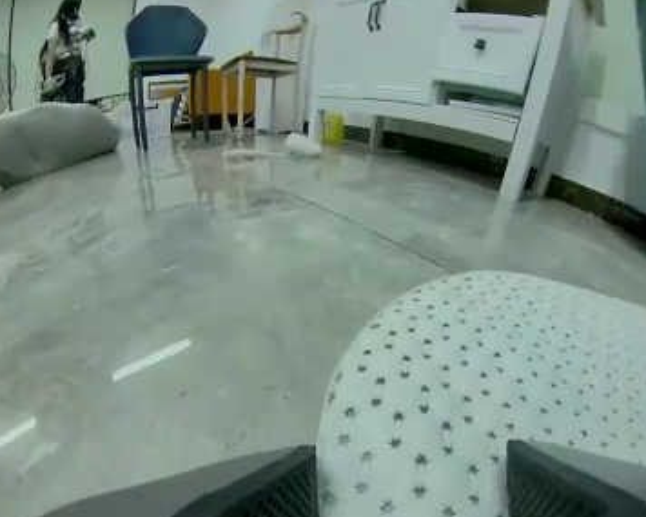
What's the range from the camera to the spot at pixel (x=349, y=173)?
(A) 14 cm
(B) 31 cm
(C) 67 cm
(D) 147 cm
(C) 67 cm

For this image, is the camera closer to the spot at pixel (x=608, y=262) or not, when compared with the spot at pixel (x=559, y=271)?
(A) No
(B) Yes
(A) No

How far away does the spot at pixel (x=452, y=465) sit from the point where this was shot?
(A) 8 cm
(B) 5 cm
(A) 8 cm

Tell me: the spot at pixel (x=505, y=97) or the spot at pixel (x=423, y=98), which is nearer the camera?
(A) the spot at pixel (x=423, y=98)
(B) the spot at pixel (x=505, y=97)
(B) the spot at pixel (x=505, y=97)

In this picture, how far from the camera is the spot at pixel (x=215, y=149)?
(A) 223 cm
(B) 109 cm
(C) 54 cm
(B) 109 cm

How far is the spot at pixel (x=423, y=98) away from the spot at pixel (x=559, y=271)?
(A) 74 cm
(B) 43 cm
(C) 25 cm
(D) 129 cm
(A) 74 cm

Measure how far the spot at pixel (x=452, y=465) and the spot at pixel (x=608, y=262) are from each other.
(A) 32 cm
(B) 130 cm
(C) 51 cm
(D) 81 cm
(C) 51 cm

